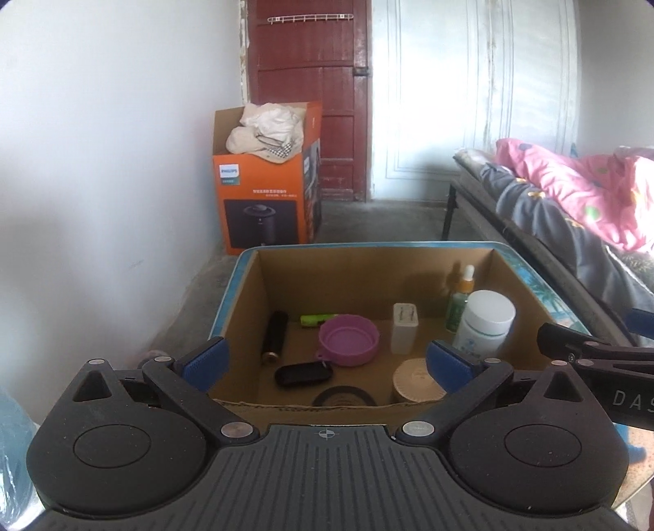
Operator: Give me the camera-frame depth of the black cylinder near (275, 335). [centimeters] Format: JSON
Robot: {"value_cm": 37.3}
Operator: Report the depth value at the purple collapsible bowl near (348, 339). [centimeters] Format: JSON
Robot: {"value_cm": 36.9}
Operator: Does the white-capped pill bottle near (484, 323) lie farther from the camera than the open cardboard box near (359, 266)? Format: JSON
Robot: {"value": false}
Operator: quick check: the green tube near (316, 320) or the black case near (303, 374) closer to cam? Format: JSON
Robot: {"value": "black case"}
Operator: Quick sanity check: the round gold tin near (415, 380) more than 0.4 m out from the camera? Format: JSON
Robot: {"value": false}
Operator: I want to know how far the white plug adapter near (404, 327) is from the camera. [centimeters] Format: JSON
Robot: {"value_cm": 33.5}
